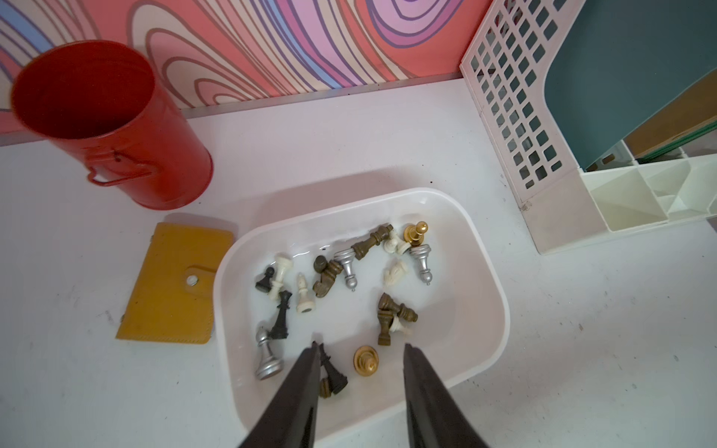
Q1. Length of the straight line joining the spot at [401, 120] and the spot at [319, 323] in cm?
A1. The straight-line distance between the spot at [401, 120] and the spot at [319, 323] is 28.7 cm.

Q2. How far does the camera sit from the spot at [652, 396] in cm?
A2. Seen from the camera, the spot at [652, 396] lies at a depth of 28.7 cm.

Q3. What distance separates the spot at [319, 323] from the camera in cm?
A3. In camera coordinates, the spot at [319, 323] has a depth of 26.2 cm.

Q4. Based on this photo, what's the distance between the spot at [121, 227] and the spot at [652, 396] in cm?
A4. The real-world distance between the spot at [121, 227] and the spot at [652, 396] is approximately 61.9 cm.

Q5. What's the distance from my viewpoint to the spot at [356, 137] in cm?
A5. Along the camera's viewing axis, the spot at [356, 137] is 35.5 cm out.

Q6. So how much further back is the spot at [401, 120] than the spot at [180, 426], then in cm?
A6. Behind the spot at [180, 426], at a greater camera distance, sits the spot at [401, 120], by 15.8 cm.

